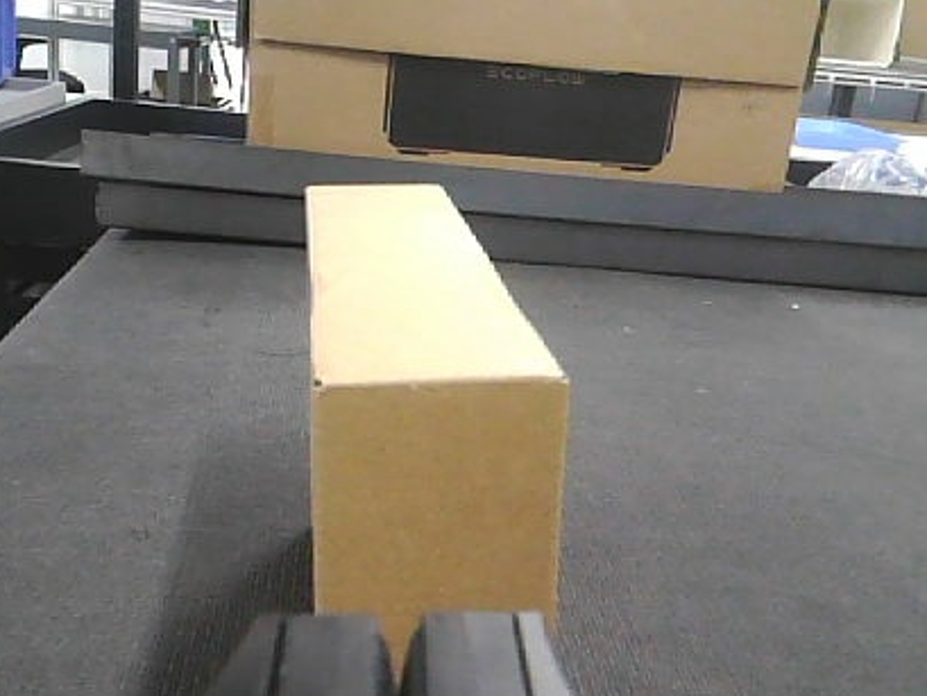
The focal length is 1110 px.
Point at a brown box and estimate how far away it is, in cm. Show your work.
Location: (440, 395)
Endpoints: (313, 425), (566, 421)
Size in pixels = √((566 − 313)² + (425 − 421)²) = 253 px
Actual size ≈ 5.5 cm
Depth = focal length × actual size / size in pixels = 1110 × 5.5 / 253 = 24.1 cm
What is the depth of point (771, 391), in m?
0.710
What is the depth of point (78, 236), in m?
1.369
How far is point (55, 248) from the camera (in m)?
1.444
